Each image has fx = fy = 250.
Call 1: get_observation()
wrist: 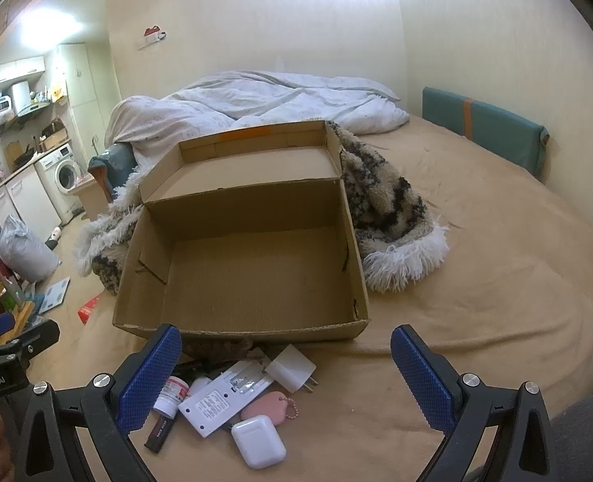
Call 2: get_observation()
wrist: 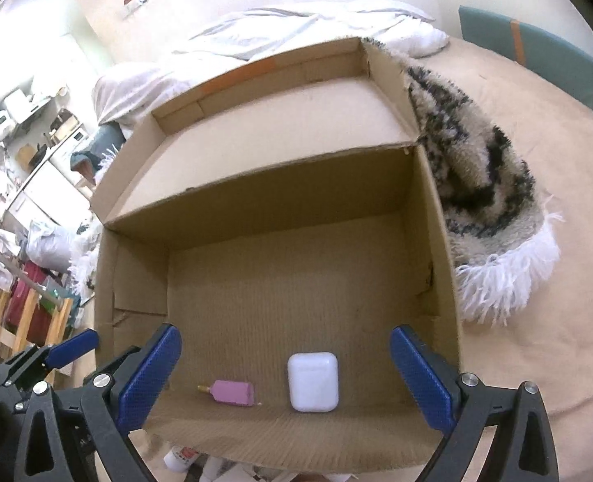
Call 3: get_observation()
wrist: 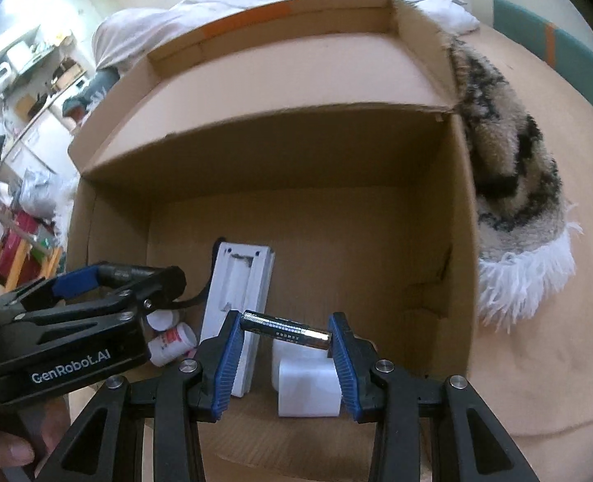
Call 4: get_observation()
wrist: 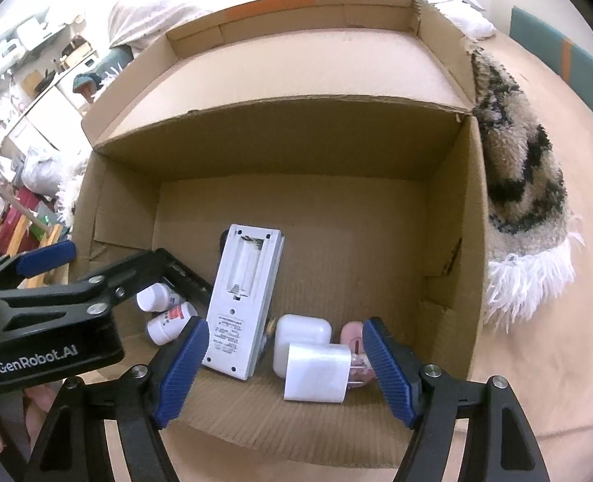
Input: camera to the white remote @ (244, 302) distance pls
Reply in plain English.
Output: Maybe 18.5 cm.
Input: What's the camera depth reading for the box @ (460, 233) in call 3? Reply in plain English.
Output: 9.9 cm from the camera.
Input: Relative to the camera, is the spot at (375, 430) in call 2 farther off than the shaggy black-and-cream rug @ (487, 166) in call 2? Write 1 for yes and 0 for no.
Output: 0
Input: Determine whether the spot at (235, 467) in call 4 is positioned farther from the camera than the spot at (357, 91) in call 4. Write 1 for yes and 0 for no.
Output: 1
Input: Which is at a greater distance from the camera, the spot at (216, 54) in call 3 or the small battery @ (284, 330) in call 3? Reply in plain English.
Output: The spot at (216, 54) in call 3, by depth.
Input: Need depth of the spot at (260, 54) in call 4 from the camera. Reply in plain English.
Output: Roughly 16.4 cm from the viewpoint.
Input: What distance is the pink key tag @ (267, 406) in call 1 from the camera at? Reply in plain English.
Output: I'd estimate 22.0 cm.
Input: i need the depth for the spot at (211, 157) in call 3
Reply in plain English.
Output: Approximately 15.7 cm.
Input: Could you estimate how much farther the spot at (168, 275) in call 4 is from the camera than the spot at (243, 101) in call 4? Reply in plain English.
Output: 9.3 cm.
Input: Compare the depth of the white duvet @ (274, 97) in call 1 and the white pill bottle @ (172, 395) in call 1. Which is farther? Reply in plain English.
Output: The white duvet is the more distant one.
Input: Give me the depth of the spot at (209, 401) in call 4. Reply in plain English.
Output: 13.5 cm from the camera.
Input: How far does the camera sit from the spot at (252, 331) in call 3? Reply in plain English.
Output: About 11.7 cm.
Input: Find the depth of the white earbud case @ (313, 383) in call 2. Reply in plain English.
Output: Somewhere near 18.3 cm.
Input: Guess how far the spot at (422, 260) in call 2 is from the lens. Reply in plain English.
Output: Approximately 16.6 cm.
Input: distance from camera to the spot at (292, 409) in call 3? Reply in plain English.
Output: It's 14.1 cm away.
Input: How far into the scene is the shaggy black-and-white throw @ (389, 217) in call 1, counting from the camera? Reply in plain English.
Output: Estimated at 38.8 cm.
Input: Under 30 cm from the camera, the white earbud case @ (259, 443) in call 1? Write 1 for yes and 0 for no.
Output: 1
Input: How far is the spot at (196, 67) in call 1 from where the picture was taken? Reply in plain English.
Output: It's 133.5 cm away.
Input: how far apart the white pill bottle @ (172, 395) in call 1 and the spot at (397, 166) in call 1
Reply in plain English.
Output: Straight line: 78.7 cm.
